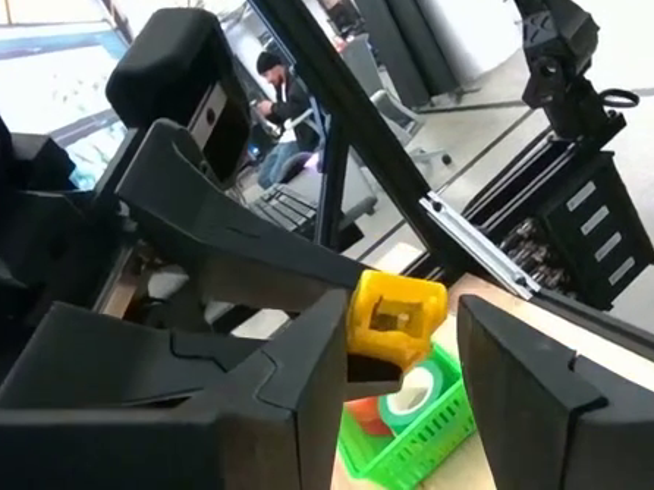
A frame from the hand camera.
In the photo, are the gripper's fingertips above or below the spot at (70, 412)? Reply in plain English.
In the photo, the gripper's fingertips are above the spot at (70, 412).
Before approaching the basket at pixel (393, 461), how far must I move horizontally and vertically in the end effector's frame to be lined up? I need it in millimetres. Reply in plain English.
You'd move 14 millimeters right and 228 millimeters down.
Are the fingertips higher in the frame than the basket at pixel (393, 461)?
Yes.
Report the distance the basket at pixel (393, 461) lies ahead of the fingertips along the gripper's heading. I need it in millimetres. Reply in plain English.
Roughly 178 millimeters ahead of the tips.
